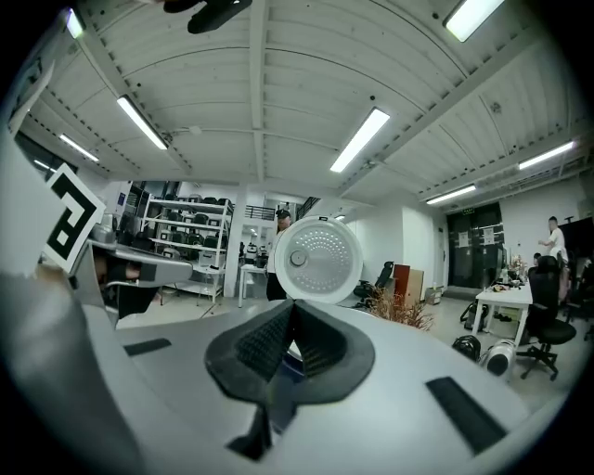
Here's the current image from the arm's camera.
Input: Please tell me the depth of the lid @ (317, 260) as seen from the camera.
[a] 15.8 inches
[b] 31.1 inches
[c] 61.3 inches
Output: [a] 15.8 inches
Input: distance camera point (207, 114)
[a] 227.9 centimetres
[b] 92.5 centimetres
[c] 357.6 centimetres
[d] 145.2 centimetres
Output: [d] 145.2 centimetres
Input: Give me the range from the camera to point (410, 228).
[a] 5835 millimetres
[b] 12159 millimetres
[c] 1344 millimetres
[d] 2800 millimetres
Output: [d] 2800 millimetres
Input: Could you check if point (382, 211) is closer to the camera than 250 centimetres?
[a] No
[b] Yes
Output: [a] No
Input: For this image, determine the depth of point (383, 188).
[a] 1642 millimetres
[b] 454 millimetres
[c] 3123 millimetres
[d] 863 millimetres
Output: [c] 3123 millimetres
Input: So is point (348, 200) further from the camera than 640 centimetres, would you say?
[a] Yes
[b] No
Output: [b] No
